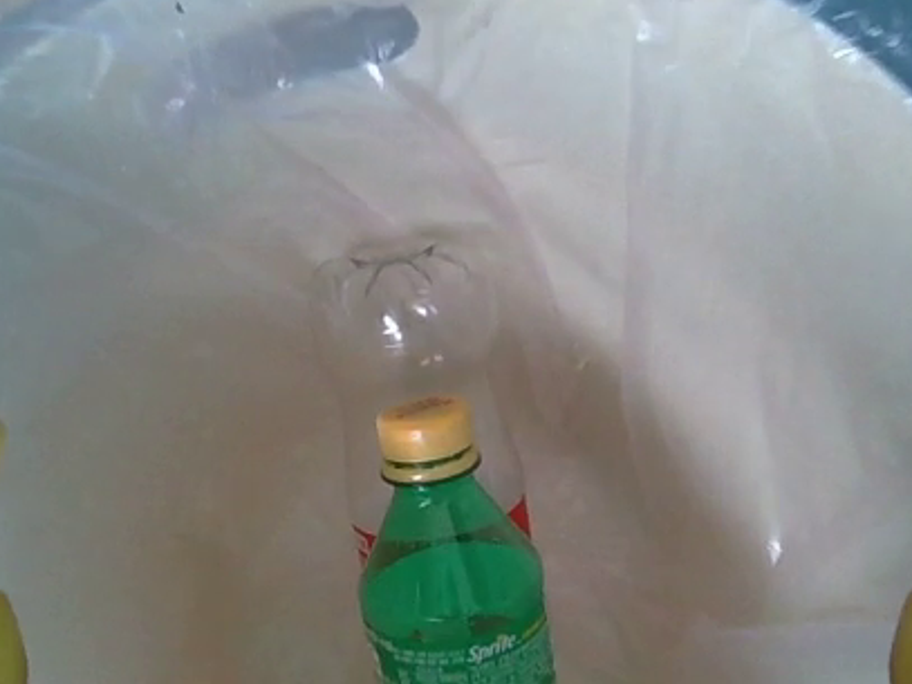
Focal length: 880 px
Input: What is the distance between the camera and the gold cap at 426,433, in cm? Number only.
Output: 27.2
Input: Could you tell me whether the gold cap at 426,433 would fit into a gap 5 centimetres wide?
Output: yes
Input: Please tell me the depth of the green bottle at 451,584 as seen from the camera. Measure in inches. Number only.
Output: 10.7
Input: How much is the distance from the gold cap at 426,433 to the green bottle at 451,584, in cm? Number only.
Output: 4.7
